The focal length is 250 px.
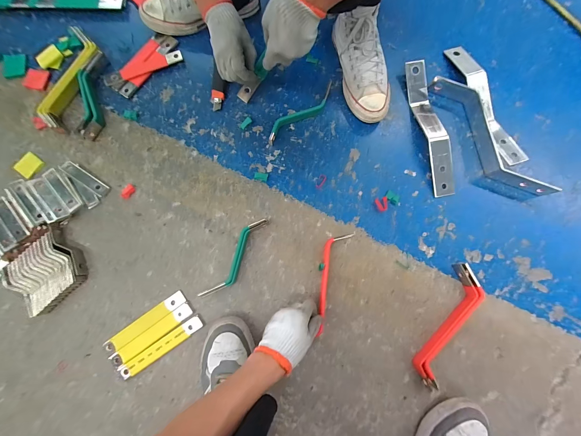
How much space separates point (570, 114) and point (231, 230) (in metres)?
0.864

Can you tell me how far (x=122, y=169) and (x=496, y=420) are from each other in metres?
0.963

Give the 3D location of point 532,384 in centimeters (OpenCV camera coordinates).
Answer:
(51.0, 35.0, 53.2)

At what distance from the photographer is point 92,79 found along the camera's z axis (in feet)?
1.989

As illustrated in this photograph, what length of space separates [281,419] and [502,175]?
0.726 meters

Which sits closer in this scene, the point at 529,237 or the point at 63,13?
the point at 529,237

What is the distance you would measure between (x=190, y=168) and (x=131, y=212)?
16.2cm

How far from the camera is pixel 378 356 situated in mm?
532

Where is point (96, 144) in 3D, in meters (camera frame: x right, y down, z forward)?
(-0.459, -0.175, 0.600)

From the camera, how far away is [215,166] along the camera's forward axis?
0.590m

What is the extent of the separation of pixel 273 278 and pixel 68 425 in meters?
0.481

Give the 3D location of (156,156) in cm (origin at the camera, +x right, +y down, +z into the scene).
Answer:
(-31.1, -14.4, 58.8)

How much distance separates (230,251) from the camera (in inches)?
22.17

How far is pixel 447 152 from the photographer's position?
22.75 inches

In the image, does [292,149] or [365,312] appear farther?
[292,149]

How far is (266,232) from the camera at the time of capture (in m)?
0.569

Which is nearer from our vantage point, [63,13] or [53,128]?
[53,128]

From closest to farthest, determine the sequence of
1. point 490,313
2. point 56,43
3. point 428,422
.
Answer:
point 428,422
point 490,313
point 56,43

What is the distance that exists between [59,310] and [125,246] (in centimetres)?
18.3

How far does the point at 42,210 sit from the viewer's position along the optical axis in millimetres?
543

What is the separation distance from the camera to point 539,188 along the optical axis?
1.883ft

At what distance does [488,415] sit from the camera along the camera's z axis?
515mm

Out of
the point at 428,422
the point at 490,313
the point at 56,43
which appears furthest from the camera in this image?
the point at 56,43
